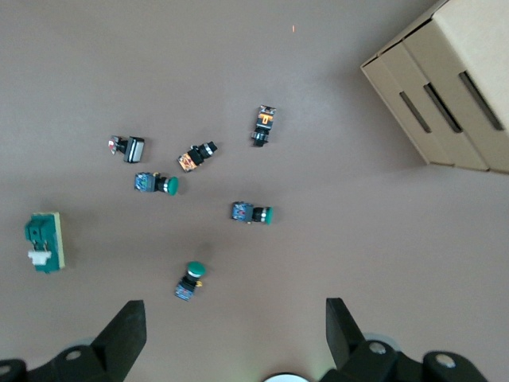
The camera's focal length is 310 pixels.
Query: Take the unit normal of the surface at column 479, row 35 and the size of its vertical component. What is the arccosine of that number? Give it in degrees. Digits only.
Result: 1
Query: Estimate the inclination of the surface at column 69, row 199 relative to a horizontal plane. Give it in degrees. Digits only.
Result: 0
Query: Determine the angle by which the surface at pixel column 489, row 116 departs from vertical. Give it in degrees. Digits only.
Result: 0
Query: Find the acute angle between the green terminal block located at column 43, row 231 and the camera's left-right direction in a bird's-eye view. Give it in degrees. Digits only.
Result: 90
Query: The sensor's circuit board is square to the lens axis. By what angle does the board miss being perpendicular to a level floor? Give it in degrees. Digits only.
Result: 80
